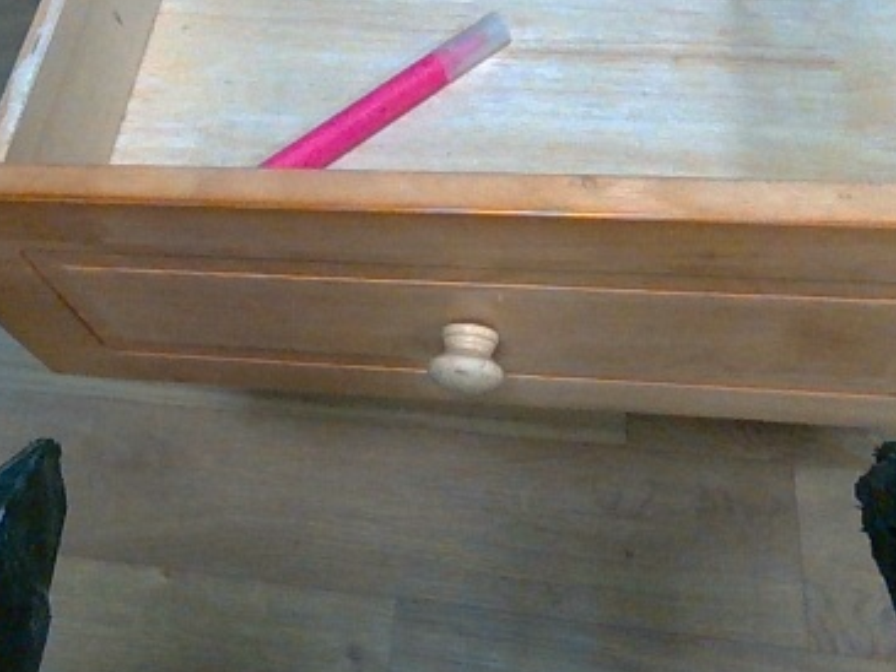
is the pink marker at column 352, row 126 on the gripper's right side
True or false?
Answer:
false
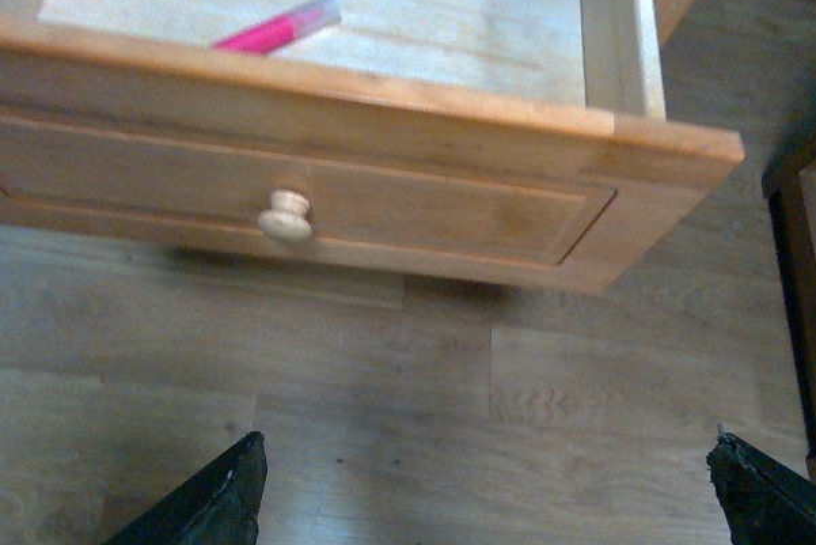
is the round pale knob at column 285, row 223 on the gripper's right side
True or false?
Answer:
false
